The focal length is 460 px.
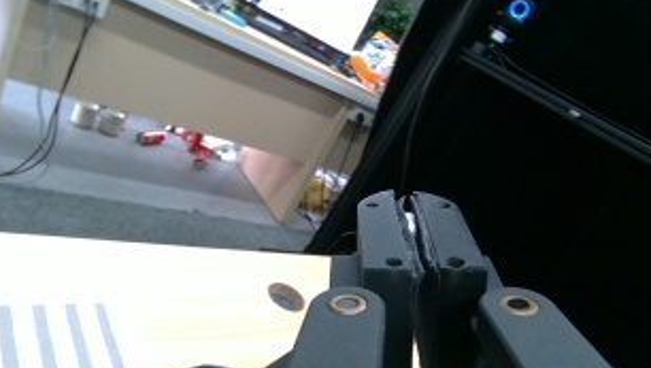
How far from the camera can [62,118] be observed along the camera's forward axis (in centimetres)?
209.3

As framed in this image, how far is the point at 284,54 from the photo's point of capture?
1.732 metres

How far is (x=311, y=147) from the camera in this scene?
2.071 meters

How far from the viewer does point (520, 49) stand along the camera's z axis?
4.683ft

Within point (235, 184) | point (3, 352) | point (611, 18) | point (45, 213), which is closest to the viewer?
point (3, 352)

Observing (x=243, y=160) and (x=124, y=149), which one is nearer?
(x=124, y=149)

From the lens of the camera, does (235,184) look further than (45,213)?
Yes

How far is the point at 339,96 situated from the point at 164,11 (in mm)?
754

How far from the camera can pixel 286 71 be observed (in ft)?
5.854

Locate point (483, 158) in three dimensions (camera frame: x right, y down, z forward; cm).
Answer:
(50.4, -8.1, 143.6)

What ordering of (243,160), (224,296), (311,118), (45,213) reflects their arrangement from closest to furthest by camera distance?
1. (224,296)
2. (45,213)
3. (311,118)
4. (243,160)

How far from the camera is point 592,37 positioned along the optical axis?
1.259 meters

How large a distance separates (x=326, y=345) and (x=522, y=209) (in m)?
1.389

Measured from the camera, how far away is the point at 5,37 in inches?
54.81

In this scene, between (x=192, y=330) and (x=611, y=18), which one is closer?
(x=192, y=330)

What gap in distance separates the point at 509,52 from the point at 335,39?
0.941m

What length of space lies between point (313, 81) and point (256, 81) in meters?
0.224

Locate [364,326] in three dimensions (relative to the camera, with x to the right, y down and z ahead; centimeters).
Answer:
(0.6, 2.1, 6.6)

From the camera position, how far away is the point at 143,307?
0.434 meters

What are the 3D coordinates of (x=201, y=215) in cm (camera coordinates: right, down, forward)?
(-50.7, 13.4, 194.4)

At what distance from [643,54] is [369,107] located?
3.538ft

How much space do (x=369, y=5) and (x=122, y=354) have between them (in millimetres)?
2039

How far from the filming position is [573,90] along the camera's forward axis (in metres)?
1.276
